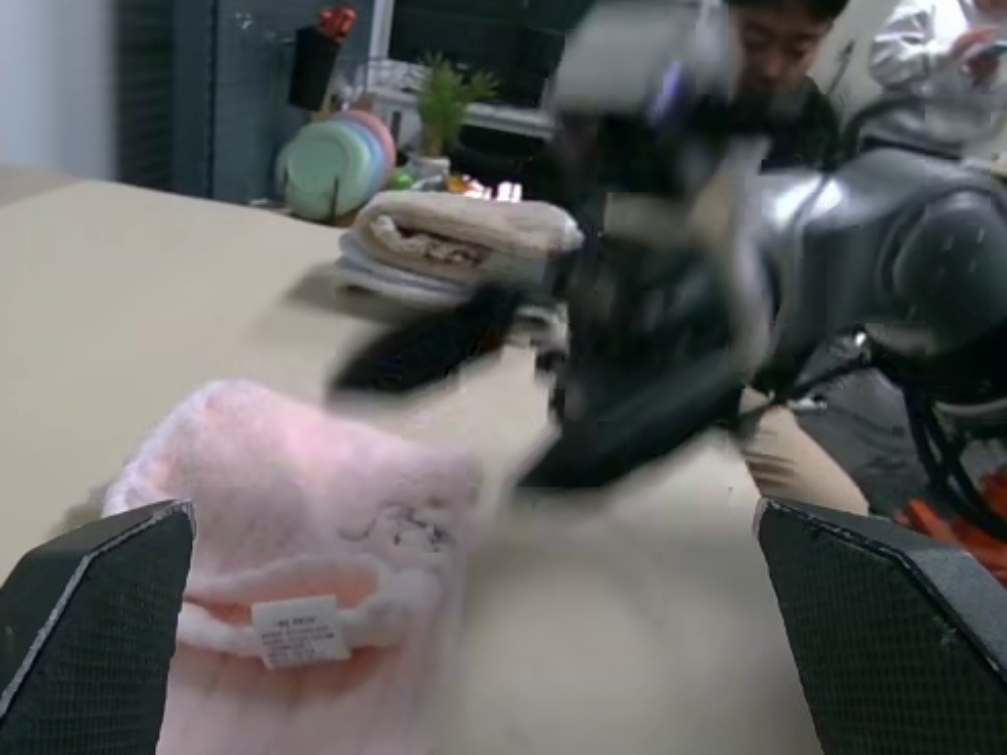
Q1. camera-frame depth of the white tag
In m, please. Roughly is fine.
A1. 0.24 metres, roughly.

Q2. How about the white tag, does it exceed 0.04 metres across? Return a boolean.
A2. false

